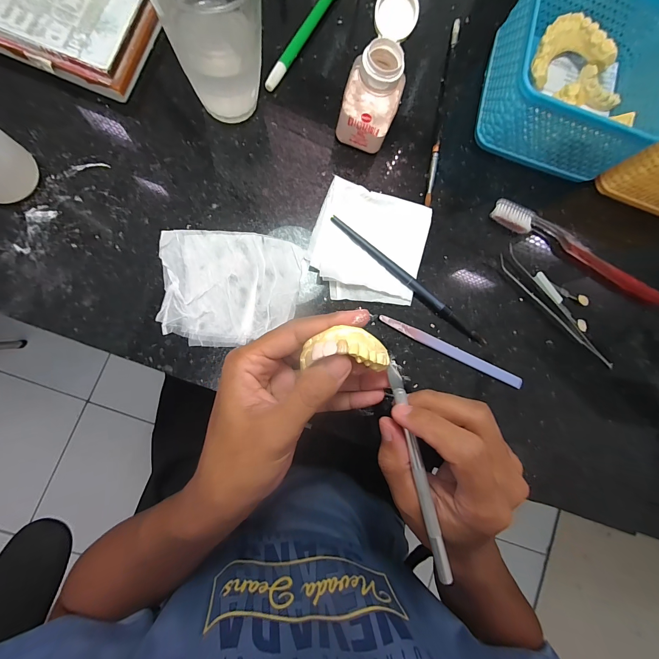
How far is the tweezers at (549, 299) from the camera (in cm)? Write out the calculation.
Edge pixels: (499, 255), (612, 364)
Real size across the line of sight: about 14.3 cm
Size in pixels = sqrt((612 - 499)^2 + (364 - 255)^2) = 157 px
Focal length: about 300 px
Depth = focal length * real size / size in pixels = 300 * 14.3 / 157 = 27.3 cm
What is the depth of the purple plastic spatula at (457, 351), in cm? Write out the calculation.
Edge pixels: (378, 317), (522, 385)
Real size across the line of sight: about 13.7 cm
Size in pixels = sqrt((522 - 378)^2 + (385 - 317)^2) = 159 px
Depth = focal length * real size / size in pixels = 300 * 13.7 / 159 = 25.8 cm
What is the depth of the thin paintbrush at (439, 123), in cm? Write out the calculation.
Edge pixels: (456, 18), (426, 206)
Real size across the line of sight: about 17.3 cm
Size in pixels = sqrt((456 - 426)^2 + (206 - 18)^2) = 190 px
Depth = focal length * real size / size in pixels = 300 * 17.3 / 190 = 27.3 cm
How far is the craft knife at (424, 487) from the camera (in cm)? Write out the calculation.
Edge pixels: (391, 360), (448, 585)
Real size across the line of sight: about 14.2 cm
Size in pixels = sqrt((448 - 391)^2 + (585 - 360)^2) = 232 px
Depth = focal length * real size / size in pixels = 300 * 14.2 / 232 = 18.4 cm
